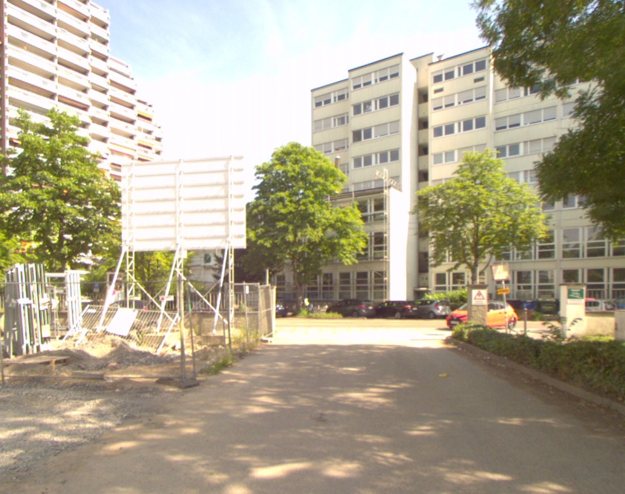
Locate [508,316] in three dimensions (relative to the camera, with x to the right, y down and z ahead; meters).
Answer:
(8.19, 3.07, 20.65)

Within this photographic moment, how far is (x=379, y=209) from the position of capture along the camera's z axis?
51440 mm

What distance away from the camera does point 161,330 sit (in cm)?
1726

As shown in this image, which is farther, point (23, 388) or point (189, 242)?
point (189, 242)

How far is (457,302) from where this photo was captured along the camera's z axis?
137ft

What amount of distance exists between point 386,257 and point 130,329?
106 feet

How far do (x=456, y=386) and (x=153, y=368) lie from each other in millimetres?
6824

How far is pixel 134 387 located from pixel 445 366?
22.9 feet

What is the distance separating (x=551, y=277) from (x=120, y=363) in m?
44.4

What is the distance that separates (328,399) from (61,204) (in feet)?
59.3

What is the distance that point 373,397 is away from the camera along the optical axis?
7.61 metres

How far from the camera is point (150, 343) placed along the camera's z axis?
46.3 ft

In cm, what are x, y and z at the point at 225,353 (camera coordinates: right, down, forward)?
(-228, 273, 1129)

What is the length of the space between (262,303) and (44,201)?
40.3 ft

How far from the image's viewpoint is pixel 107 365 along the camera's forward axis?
10.6 meters

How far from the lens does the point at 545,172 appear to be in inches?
306

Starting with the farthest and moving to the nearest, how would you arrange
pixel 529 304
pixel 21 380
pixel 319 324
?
pixel 529 304 > pixel 319 324 > pixel 21 380

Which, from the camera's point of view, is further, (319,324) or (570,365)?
(319,324)

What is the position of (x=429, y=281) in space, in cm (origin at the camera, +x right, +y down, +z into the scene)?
(1185, 390, 5007)

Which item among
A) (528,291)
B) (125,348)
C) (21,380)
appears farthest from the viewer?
(528,291)

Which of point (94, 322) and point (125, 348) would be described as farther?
point (94, 322)

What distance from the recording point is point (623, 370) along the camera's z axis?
20.1 ft

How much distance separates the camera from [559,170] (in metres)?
8.11
